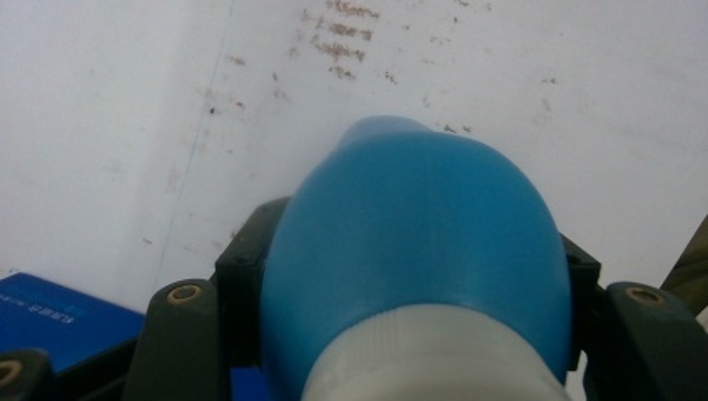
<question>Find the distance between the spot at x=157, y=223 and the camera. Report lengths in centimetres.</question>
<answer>22.0 cm.</answer>
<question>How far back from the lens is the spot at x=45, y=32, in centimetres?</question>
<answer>20.0 cm.</answer>
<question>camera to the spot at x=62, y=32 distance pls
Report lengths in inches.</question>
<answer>7.8 in.</answer>
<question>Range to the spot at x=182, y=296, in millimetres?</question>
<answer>74 mm.</answer>
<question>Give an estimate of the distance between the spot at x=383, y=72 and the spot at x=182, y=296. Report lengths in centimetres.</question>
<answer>16.0 cm.</answer>
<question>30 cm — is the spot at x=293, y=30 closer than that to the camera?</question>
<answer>Yes.</answer>
